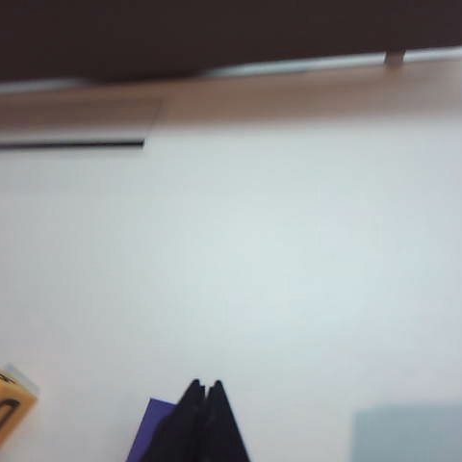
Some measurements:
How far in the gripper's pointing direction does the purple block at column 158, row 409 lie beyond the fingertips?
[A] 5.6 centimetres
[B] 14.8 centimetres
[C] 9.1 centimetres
B
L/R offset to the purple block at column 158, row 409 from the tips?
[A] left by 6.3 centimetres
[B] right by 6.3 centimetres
A
